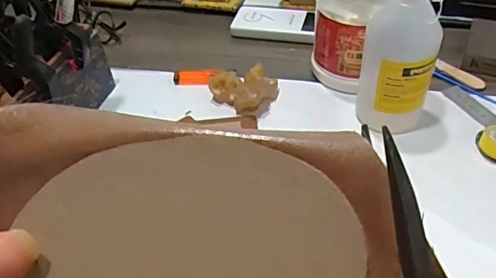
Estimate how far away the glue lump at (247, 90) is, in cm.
59.3
